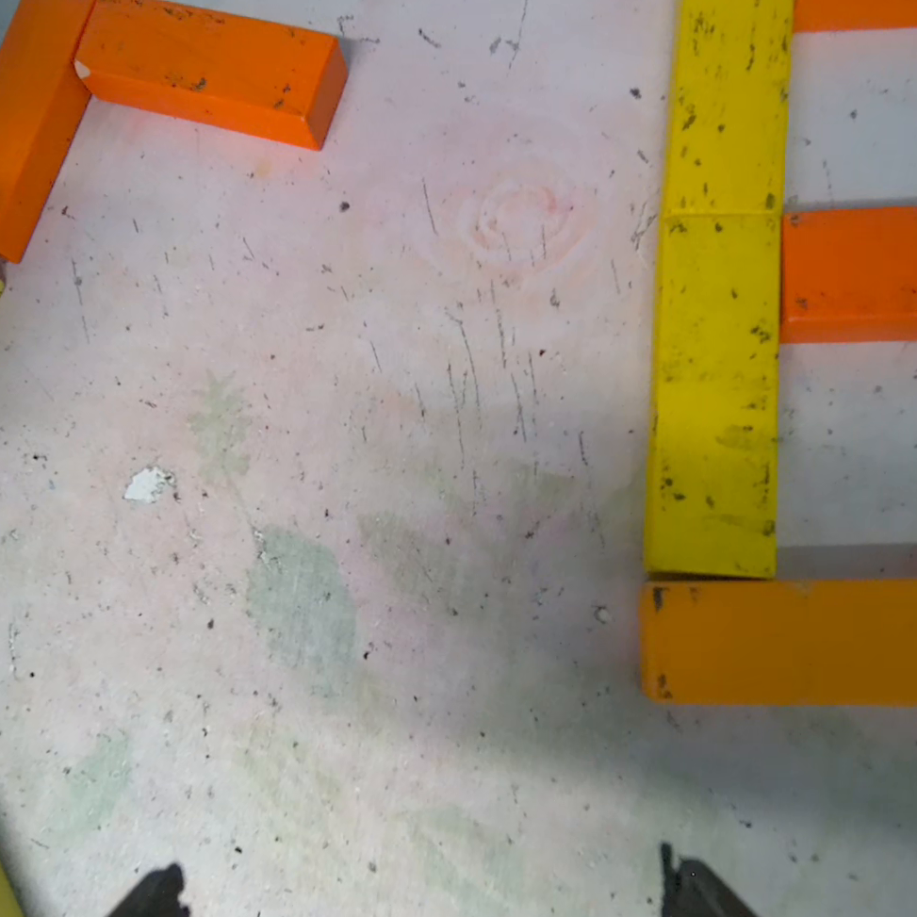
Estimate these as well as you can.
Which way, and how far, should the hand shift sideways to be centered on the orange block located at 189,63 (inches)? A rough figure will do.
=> left: 3 inches
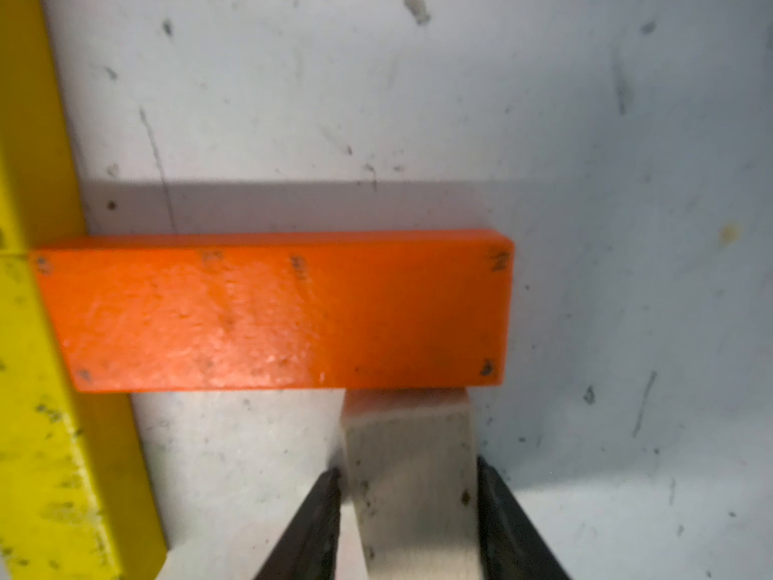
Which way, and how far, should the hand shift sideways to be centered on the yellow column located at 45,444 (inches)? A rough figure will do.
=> left: 3 inches
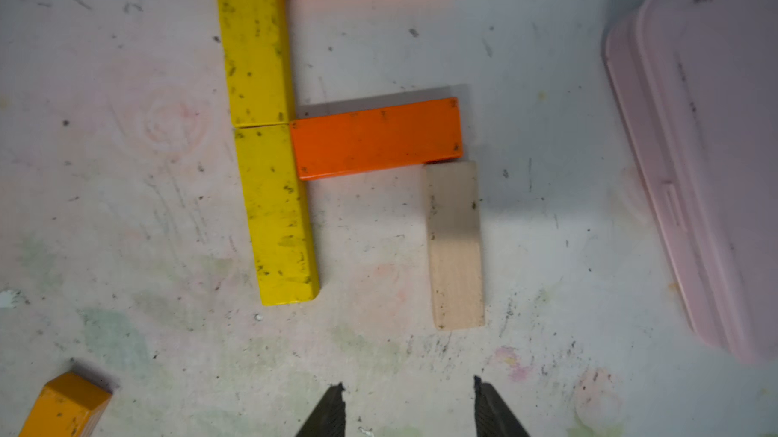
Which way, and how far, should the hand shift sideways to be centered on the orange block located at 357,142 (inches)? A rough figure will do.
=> left: 1 inch
